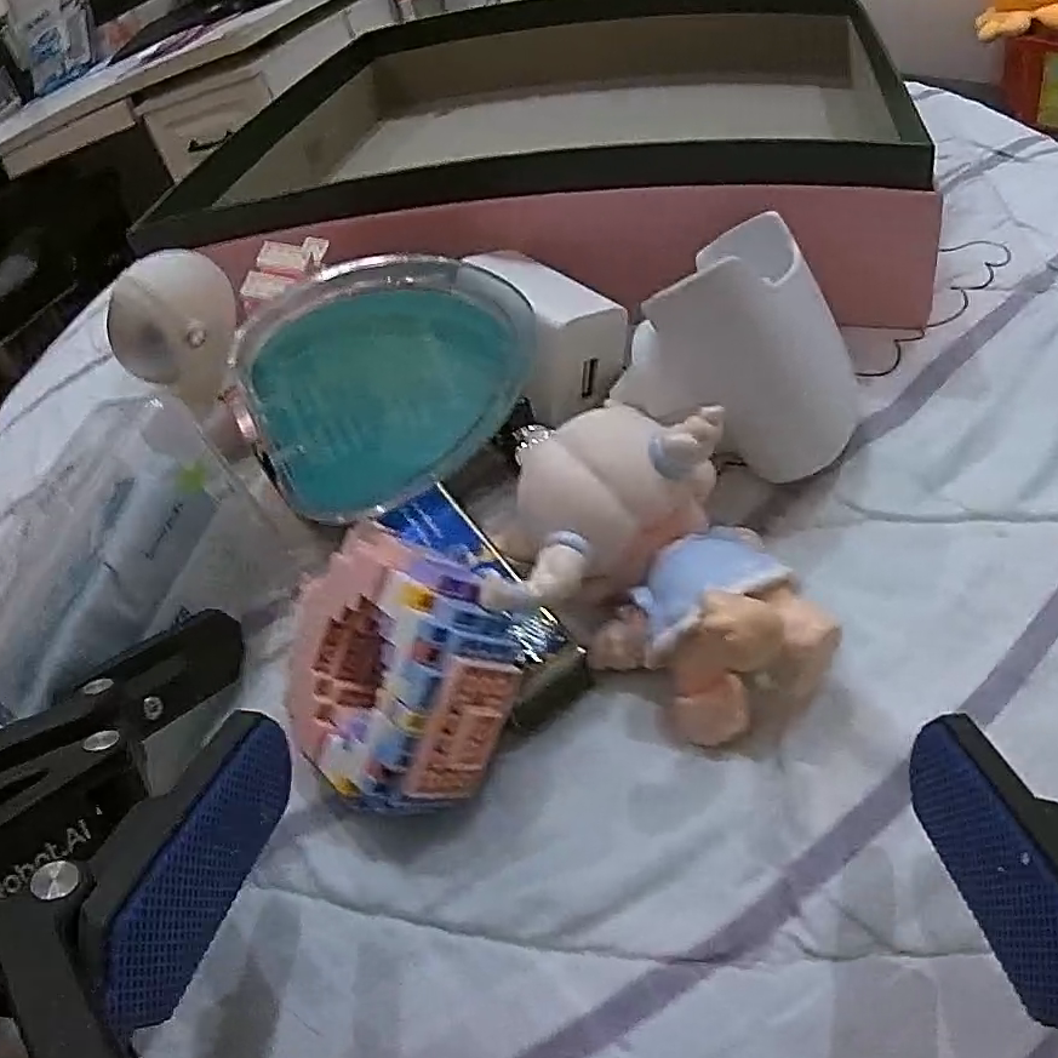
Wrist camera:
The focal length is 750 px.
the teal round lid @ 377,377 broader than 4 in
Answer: No.
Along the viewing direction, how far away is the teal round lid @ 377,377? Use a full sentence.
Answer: The distance from the camera to the teal round lid @ 377,377 is 0.180 m.
